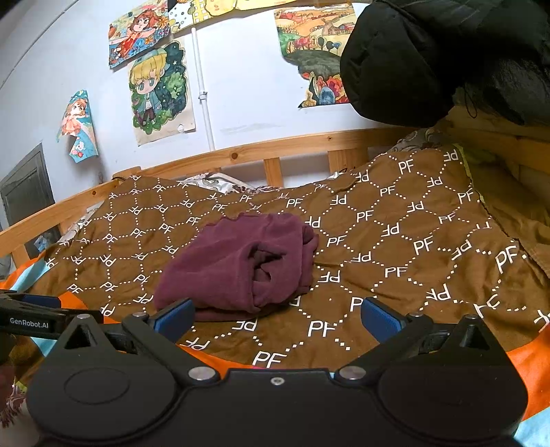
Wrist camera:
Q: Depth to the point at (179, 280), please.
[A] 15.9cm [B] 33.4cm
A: B
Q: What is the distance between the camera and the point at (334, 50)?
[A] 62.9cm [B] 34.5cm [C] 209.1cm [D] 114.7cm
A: A
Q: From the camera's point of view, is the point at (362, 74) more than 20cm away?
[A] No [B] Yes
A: B
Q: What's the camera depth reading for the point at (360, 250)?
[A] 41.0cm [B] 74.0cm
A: A
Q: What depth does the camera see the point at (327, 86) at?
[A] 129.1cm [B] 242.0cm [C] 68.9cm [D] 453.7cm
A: C
